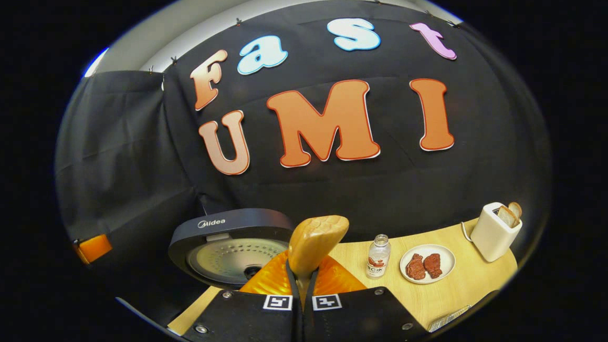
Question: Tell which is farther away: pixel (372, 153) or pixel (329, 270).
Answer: Pixel (372, 153) is further away.

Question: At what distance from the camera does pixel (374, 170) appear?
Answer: About 22.2 in from the camera.

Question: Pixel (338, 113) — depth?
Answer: It's 20.8 in away.

